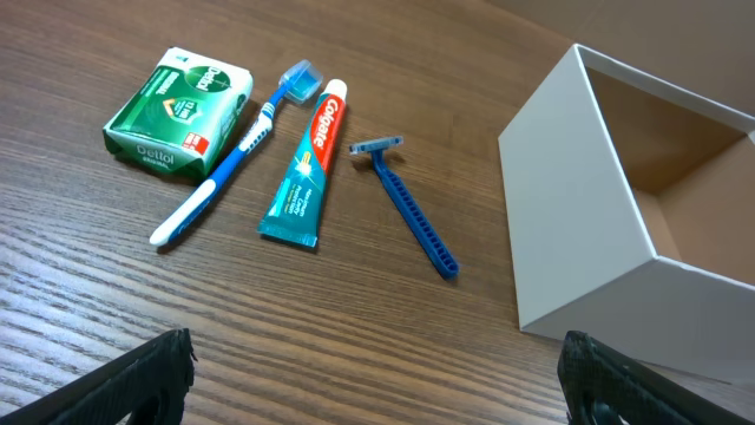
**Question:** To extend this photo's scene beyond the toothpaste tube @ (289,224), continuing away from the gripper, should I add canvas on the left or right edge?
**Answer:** left

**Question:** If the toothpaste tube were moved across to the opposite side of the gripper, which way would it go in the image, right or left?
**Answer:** right

